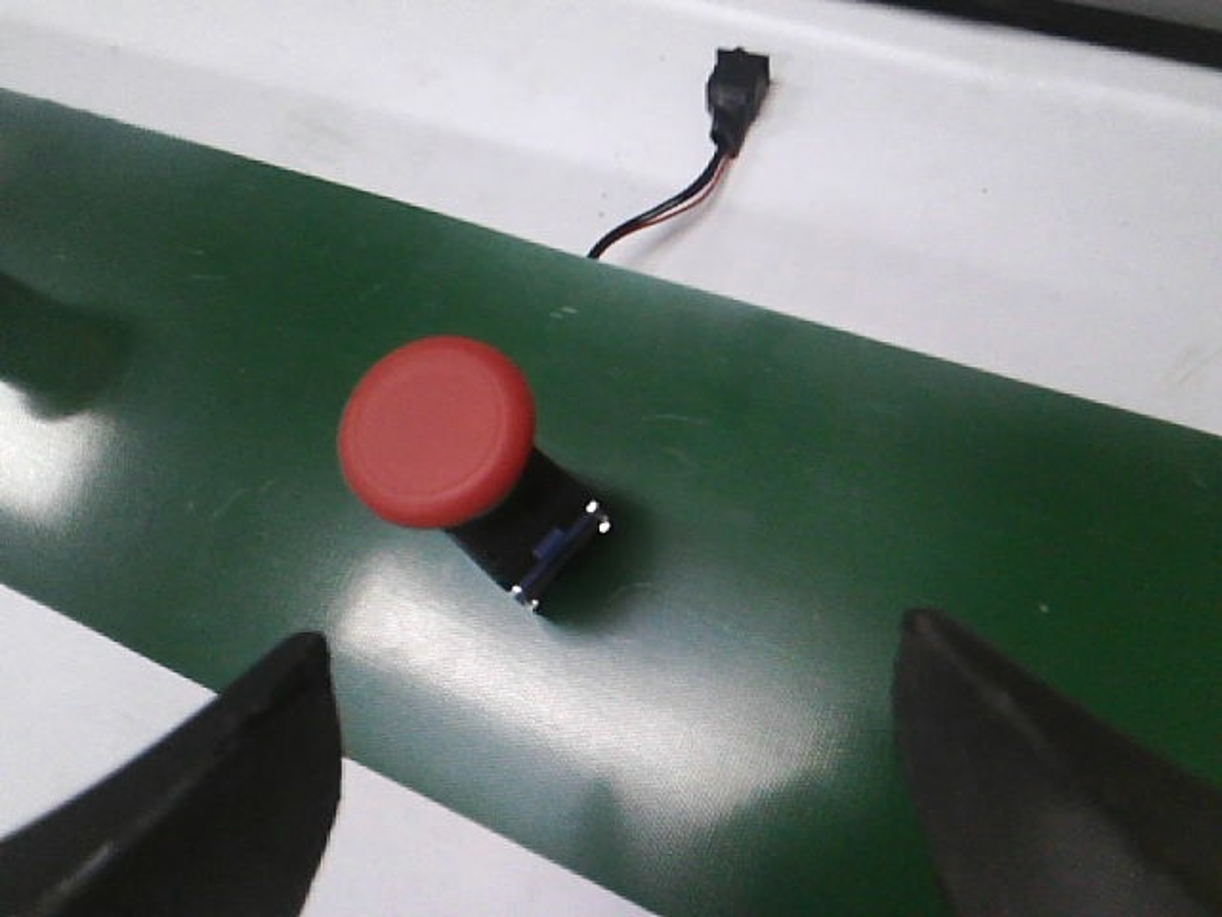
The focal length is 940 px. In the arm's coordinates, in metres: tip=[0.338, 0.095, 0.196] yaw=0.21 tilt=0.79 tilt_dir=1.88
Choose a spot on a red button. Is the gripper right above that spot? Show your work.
Red button: pixel (440, 421)
Spot straight below the gripper: (679, 773)
Offset right in the image ≈ -0.033 m
Offset up in the image ≈ 0.050 m
Image right, in the arm's axes = (cos(yaw), sin(yaw)) = (cos(0.21), sin(0.21)) = (0.978, 0.208)
Image up, in the arm's axes = (-sin(yaw), cos(yaw)) = (-0.208, 0.978)
Move = offset right × image right + offset up × image up = -0.033 × (0.978, 0.208) + 0.050 × (-0.208, 0.978) = (-0.043, 0.042) m
Target = tip + move = (0.338, 0.095) + (-0.043, 0.042) = (0.295, 0.137) m
Length of the move = √((-0.043)² + 0.042²) = 0.060 m
Lined up (within 0.02 m)? 0.060 ≥ 0.02, so no
